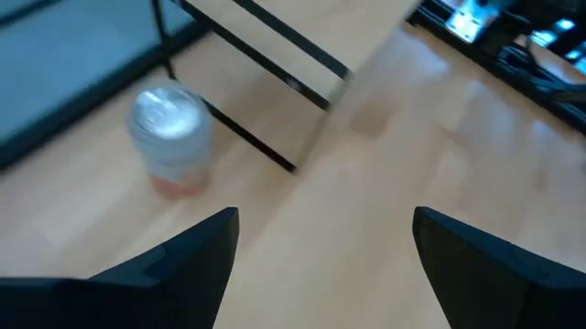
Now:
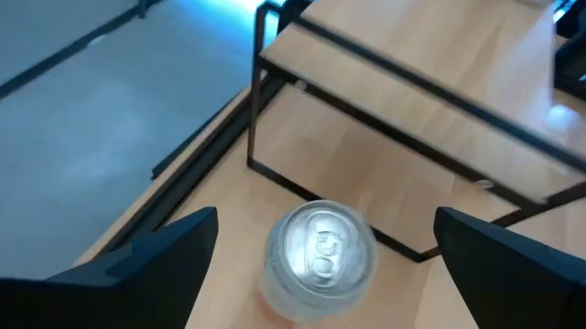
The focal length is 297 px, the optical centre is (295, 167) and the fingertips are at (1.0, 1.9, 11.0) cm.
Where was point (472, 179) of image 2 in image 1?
[284, 80]
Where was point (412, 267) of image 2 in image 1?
[288, 178]
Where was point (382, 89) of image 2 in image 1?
[232, 12]
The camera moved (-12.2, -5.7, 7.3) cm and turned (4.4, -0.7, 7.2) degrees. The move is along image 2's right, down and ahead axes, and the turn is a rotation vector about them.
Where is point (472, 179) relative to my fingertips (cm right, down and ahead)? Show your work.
Same point in image 1: (284, 80)
Lens distortion: small
Without the rotation = (284, 80) rotated by (-4.4, 0.7, -7.2) degrees = (279, 106)
Parallax in x = 279 - 472 = -193 px
Pixels from centre = 279 - 295 = -16 px
Depth = (focal length × move right - pixels from centre × move ahead) / parallax = (297 × (-12.2) - (-16) × 7.3) / (-193) = (-3623.4 - (-116.8)) / (-193) = -3506.6 / (-193) = 18.2 cm
Right of the camera = (x - centre x) × depth / focal length = (472 - 295) × 18.2 / 297 = 10.8 cm
Down from the camera = (y - centre y) × depth / focal length = (179 - 167) × 18.2 / 297 = 0.7 cm
Offset = (right, down, depth) - fingertips = (10.8, 0.7, 18.2) - (1.0, 1.9, 11.0) = (9.8, -1.2, 7.2) cm
Between the fingers? no
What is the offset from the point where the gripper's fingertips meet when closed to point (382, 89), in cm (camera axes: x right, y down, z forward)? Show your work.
Same point in image 1: (232, 12)
Lens distortion: small
Without the rotation = (232, 12) rotated by (-4.4, 0.7, -7.2) degrees = (221, 49)
Parallax in x = 221 - 382 = -161 px
Pixels from centre = 221 - 295 = -74 px
Depth = (focal length × move right - pixels from centre × move ahead) / parallax = (297 × (-12.2) - (-74) × 7.3) / (-161) = (-3623.4 - (-540.2)) / (-161) = -3083.2 / (-161) = 19.2 cm
Right of the camera = (x - centre x) × depth / focal length = (382 - 295) × 19.2 / 297 = 5.6 cm
Down from the camera = (y - centre y) × depth / focal length = (89 - 167) × 19.2 / 297 = -5.0 cm
Offset = (right, down, depth) - fingertips = (5.6, -5.0, 19.2) - (1.0, 1.9, 11.0) = (4.6, -6.9, 8.2) cm
Between the fingers? no
